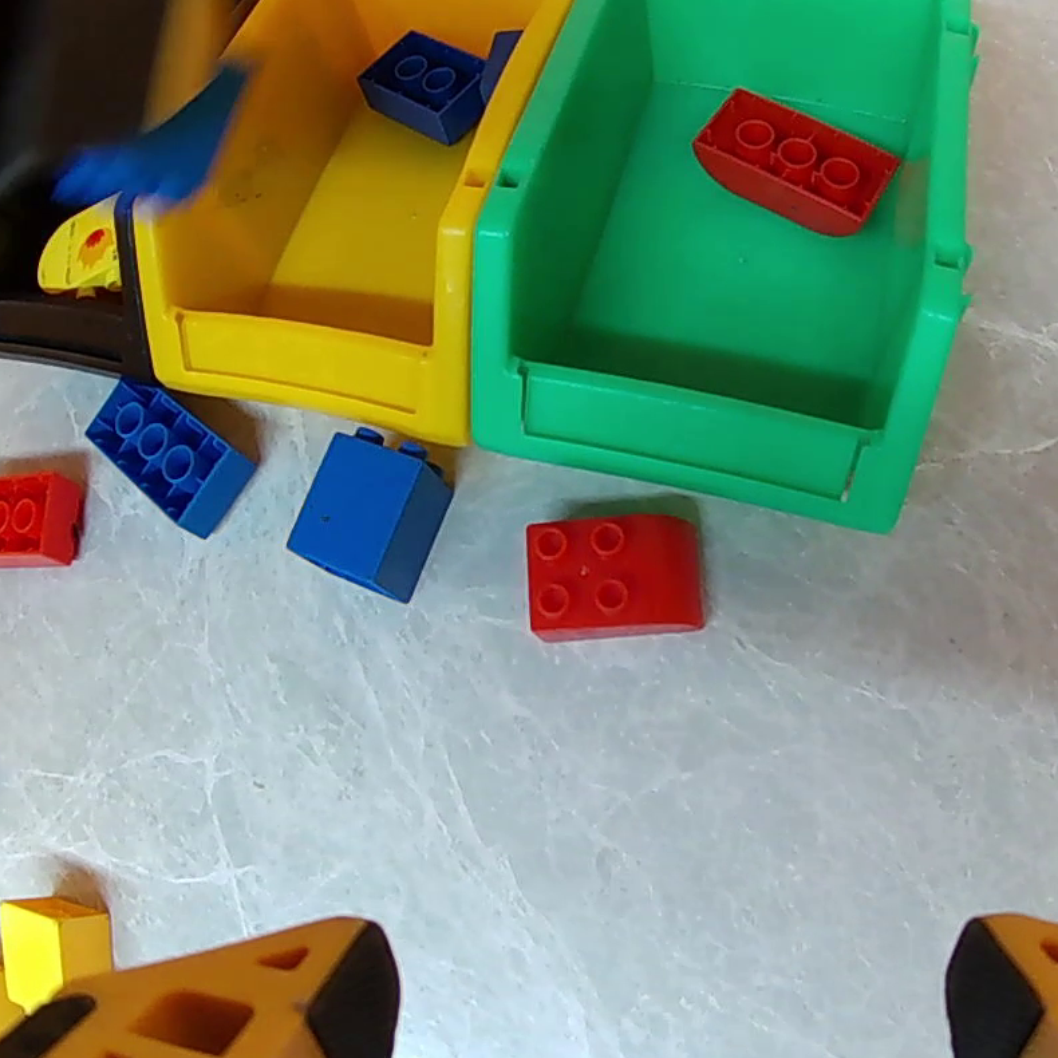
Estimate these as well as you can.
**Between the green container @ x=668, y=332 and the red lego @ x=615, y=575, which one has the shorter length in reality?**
the red lego

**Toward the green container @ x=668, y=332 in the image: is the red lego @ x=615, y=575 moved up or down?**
up

